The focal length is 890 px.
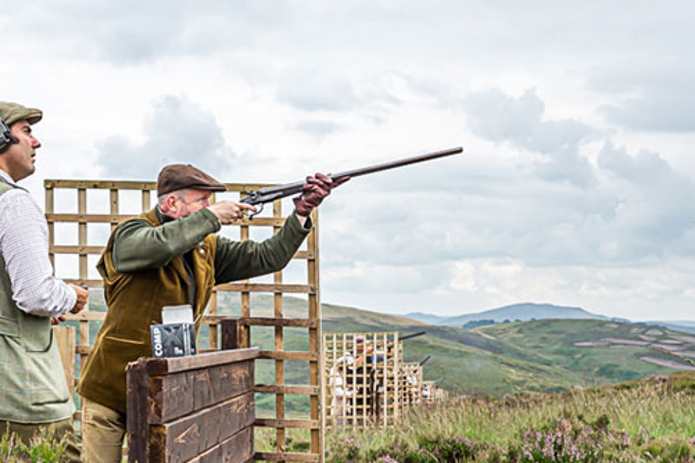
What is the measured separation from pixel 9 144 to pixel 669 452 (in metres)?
4.99

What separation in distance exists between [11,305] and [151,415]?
3.05 ft

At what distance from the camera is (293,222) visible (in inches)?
188

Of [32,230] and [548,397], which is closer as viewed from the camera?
[32,230]

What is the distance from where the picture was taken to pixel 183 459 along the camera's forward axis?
3251 millimetres

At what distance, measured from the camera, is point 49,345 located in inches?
145

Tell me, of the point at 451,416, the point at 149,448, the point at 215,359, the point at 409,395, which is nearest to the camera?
the point at 149,448

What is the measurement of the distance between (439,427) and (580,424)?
149cm

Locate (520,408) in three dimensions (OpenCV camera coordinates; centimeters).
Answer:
(234, 241, 1219)

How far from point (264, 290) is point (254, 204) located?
3.21 ft

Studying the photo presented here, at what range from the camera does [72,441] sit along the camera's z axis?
406cm

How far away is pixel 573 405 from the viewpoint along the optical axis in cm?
1185

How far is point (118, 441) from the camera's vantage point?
4083mm

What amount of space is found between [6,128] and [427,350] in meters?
58.7

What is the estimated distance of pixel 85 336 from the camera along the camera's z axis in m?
5.78

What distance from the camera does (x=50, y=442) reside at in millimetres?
3650

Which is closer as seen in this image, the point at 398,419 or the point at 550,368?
the point at 398,419

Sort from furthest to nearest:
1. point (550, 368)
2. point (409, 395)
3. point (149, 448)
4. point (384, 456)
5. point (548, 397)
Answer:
point (550, 368) → point (409, 395) → point (548, 397) → point (384, 456) → point (149, 448)

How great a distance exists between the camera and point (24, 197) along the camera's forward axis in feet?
11.5

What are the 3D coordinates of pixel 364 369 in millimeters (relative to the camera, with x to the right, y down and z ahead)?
(327, 2797, 17895)

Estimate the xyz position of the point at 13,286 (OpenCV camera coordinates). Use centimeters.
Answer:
(-135, 22, 347)

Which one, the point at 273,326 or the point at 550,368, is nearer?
the point at 273,326

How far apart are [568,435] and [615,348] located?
69710 millimetres
